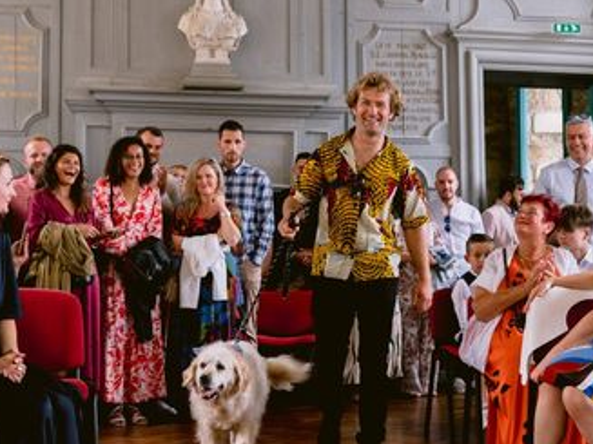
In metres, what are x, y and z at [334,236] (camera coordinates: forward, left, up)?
(4.15, -0.15, -0.05)

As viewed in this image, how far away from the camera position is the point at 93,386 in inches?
142

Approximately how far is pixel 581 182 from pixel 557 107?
5.46 meters

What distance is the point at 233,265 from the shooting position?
247 inches

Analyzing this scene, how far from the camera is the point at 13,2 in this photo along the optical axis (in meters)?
8.40

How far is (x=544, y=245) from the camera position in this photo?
161 inches

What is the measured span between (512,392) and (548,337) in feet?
1.57

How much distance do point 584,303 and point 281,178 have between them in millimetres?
4688

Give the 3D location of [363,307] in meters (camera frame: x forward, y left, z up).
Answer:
(4.15, -0.26, -0.32)

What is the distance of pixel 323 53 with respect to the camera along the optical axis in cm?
848

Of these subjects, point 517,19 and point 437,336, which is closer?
point 437,336

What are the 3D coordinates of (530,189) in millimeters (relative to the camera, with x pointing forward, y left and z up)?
(11148, -2419, 338)

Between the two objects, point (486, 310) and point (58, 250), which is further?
point (58, 250)

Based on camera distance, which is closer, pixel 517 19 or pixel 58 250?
pixel 58 250

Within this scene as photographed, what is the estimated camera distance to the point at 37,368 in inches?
135

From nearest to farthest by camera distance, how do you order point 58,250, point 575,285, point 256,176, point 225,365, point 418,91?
point 575,285, point 225,365, point 58,250, point 256,176, point 418,91

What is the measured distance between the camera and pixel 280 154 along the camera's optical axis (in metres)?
8.32

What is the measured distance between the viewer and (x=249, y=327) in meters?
6.18

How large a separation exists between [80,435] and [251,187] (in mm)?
3349

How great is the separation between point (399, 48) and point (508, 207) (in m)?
1.79

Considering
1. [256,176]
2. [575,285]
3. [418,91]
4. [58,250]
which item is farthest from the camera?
[418,91]

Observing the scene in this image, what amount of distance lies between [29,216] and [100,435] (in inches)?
46.8

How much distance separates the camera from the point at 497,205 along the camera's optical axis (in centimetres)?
787
